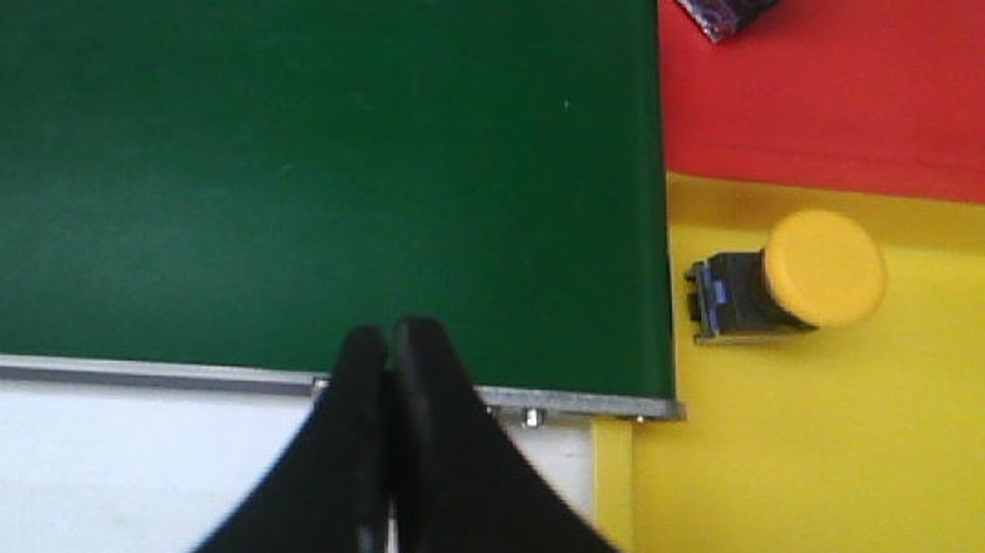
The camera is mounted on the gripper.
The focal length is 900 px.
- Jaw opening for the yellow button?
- Probably around 36 mm.
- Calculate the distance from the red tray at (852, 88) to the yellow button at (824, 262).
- Around 140 mm.
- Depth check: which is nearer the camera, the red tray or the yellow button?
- The yellow button, it seems.
